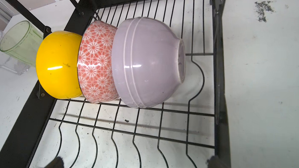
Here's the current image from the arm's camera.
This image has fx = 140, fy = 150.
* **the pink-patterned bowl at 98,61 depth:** 17.1 cm
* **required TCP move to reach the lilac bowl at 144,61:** right 1.1 cm, up 3.8 cm, forward 7.9 cm
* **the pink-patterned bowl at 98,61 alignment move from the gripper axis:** left 4.3 cm, up 3.0 cm
